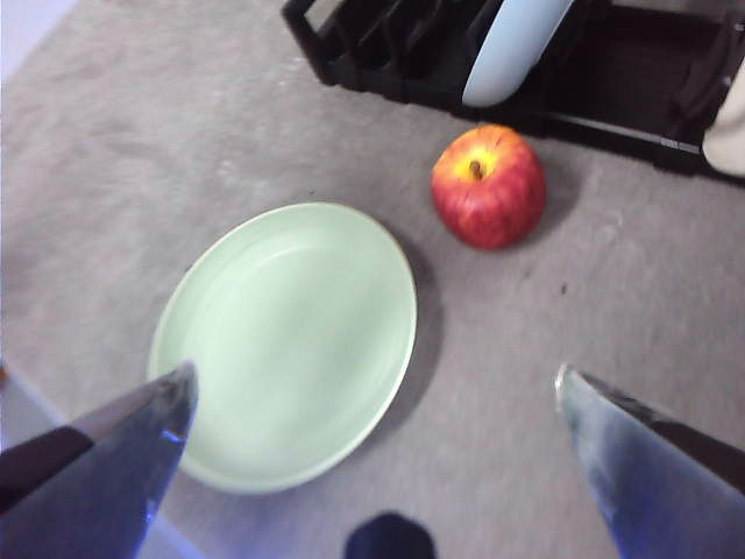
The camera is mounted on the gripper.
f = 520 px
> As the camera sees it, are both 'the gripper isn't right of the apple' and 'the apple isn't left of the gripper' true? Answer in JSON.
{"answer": "yes"}
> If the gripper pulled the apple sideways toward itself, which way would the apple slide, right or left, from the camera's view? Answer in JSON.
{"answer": "left"}
